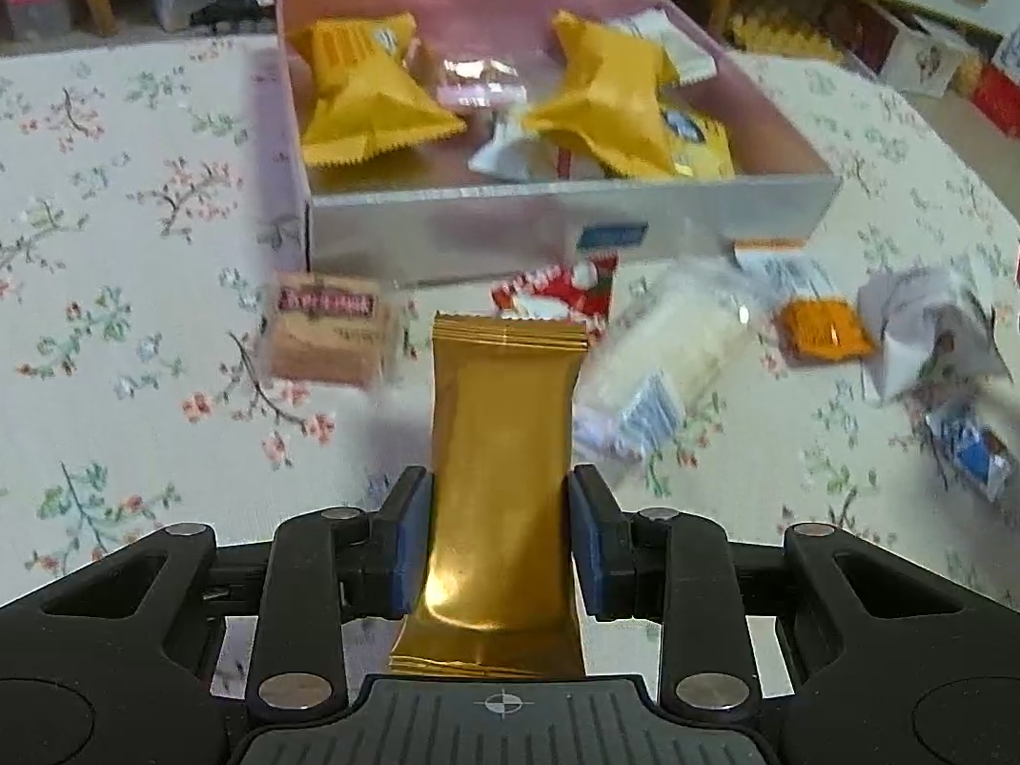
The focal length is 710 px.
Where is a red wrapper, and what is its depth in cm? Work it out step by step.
Position in the image: (564, 292)
Edges: (501, 282), (610, 299)
Span in pixels = sqrt((610 - 501)^2 + (299 - 282)^2) = 110 px
Physical span ≈ 4.1 cm
Distance from the camera = focal length * physical span / span in pixels = 710 * 4.1 / 110 = 26.5 cm
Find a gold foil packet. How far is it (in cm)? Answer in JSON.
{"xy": [496, 602], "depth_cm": 13.0}
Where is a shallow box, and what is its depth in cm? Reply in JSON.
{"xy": [411, 215], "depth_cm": 25.2}
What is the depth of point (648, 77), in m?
0.311
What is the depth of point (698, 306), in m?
0.272
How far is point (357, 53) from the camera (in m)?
0.310
